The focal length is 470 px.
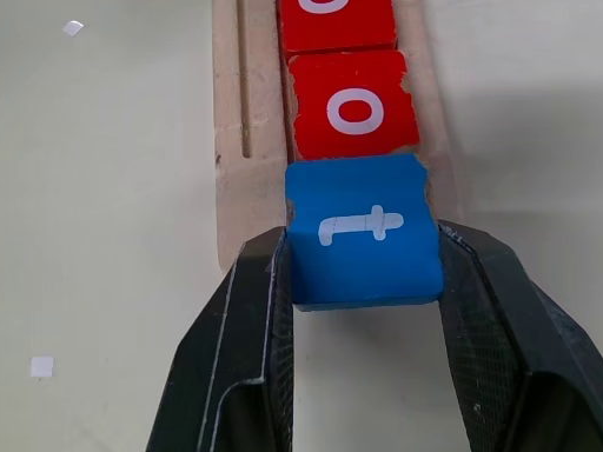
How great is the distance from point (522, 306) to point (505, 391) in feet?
0.039

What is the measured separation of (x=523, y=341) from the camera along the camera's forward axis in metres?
0.060

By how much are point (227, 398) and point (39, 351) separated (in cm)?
7.8

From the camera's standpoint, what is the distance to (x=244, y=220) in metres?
0.116

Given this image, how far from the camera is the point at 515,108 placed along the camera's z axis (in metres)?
0.124

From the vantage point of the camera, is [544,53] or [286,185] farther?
[544,53]

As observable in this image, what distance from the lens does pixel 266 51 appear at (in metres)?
0.130

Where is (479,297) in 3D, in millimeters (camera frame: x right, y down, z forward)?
(27, 11, 69)

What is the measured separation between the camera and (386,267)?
0.089m

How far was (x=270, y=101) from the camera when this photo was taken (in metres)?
0.125

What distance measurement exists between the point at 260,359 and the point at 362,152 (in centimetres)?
6.8

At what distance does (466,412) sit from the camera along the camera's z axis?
76 millimetres

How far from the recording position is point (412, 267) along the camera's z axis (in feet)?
0.291

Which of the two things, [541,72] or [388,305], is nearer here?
[388,305]

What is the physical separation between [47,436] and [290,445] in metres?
0.067

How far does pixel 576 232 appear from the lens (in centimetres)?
11.2

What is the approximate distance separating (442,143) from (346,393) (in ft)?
0.221

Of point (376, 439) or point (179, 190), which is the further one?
point (179, 190)

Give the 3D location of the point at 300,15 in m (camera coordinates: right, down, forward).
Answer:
(0.000, -0.059, 0.129)

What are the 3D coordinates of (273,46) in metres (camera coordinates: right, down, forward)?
(-0.008, -0.051, 0.130)

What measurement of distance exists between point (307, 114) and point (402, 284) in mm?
53
